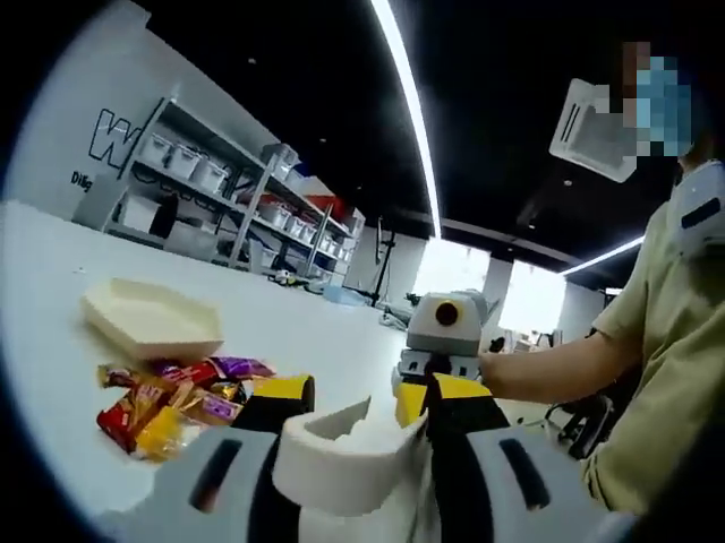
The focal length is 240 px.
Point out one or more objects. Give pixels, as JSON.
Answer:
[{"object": "white container", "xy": [340, 458]}]

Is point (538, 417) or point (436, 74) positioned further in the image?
point (538, 417)

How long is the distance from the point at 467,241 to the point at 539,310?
243.2cm

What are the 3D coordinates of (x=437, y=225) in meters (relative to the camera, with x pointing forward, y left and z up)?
(4.827, -1.480, 0.963)

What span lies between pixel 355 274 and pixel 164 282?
4.74m

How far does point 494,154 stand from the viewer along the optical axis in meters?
2.28

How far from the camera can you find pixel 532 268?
473.6cm

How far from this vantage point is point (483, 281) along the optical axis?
5091 millimetres

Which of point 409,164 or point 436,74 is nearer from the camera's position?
point 436,74

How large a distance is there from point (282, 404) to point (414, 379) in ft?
0.43

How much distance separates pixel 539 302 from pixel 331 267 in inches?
186.62

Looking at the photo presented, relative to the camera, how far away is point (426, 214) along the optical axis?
187.39 inches

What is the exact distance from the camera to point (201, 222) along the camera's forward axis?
79.92 inches

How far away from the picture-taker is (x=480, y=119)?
6.012ft

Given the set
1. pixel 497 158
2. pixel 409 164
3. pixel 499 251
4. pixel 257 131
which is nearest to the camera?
pixel 497 158

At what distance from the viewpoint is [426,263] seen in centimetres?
557.4

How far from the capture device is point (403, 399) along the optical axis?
5.51 inches

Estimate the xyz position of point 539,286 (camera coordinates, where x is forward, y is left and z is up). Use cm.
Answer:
(454.7, -404.2, -36.2)
